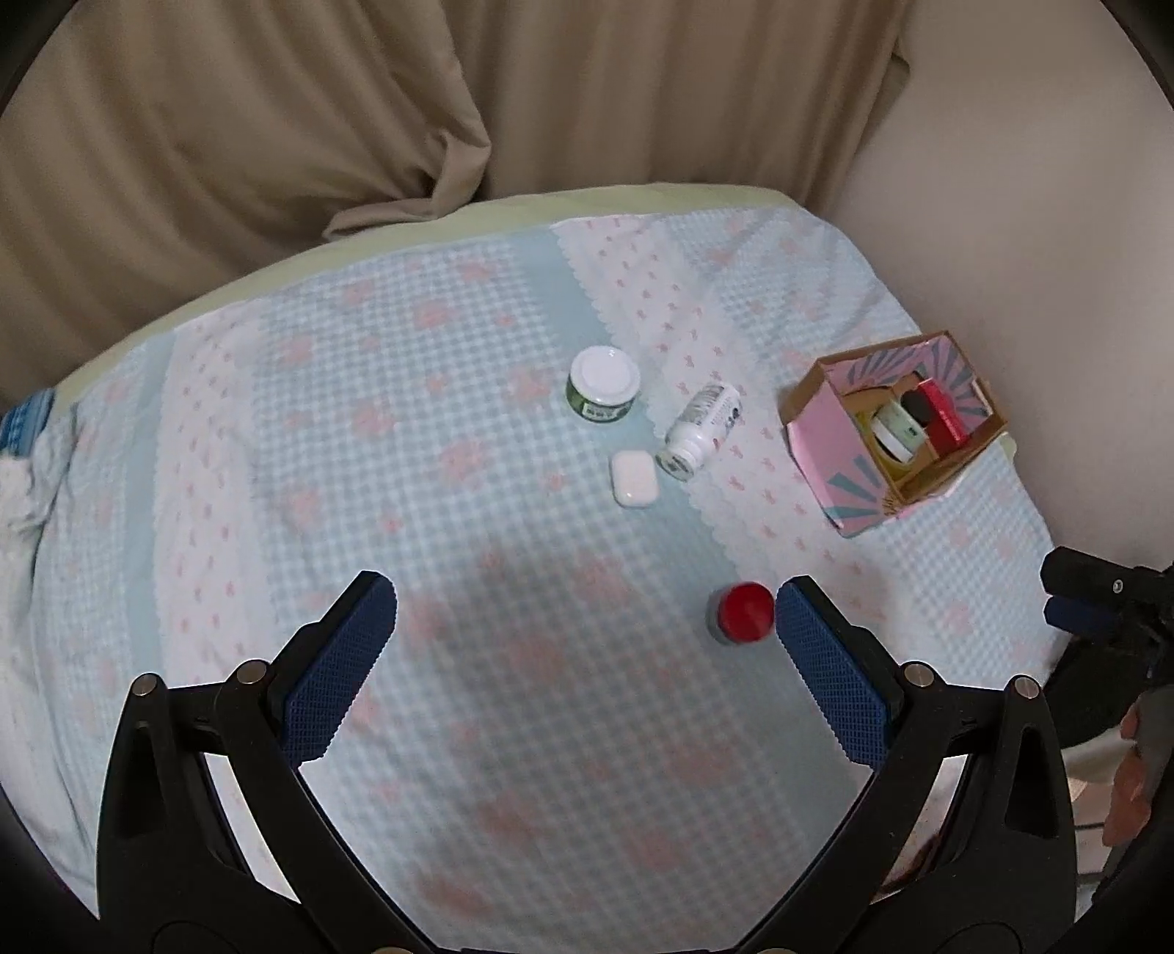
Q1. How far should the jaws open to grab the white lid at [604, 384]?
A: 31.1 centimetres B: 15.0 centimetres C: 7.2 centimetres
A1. C

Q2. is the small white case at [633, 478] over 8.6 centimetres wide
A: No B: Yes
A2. A

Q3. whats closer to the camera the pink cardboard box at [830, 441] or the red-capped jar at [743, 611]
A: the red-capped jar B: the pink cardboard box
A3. A

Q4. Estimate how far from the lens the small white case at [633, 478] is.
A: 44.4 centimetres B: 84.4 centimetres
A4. A

